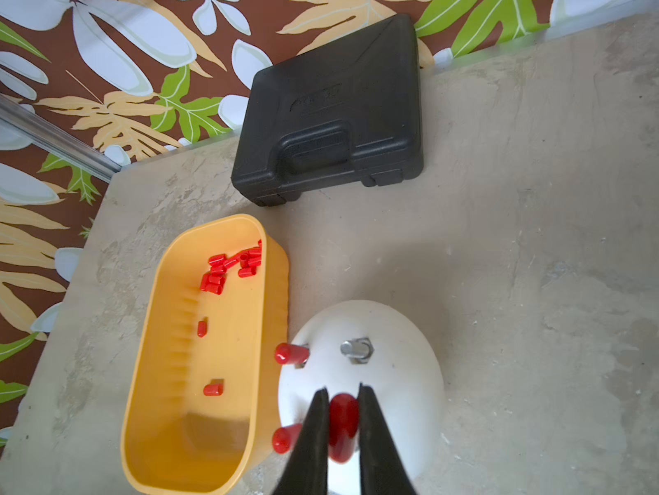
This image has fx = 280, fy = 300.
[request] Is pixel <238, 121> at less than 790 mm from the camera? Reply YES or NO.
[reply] YES
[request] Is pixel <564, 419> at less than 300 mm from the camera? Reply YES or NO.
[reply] YES
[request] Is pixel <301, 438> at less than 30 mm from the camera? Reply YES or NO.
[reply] NO
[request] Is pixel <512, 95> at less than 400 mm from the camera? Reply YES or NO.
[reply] YES
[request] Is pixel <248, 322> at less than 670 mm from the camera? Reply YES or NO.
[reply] YES
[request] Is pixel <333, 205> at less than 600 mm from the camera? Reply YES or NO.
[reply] YES
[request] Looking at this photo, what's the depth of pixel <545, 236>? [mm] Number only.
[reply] 239
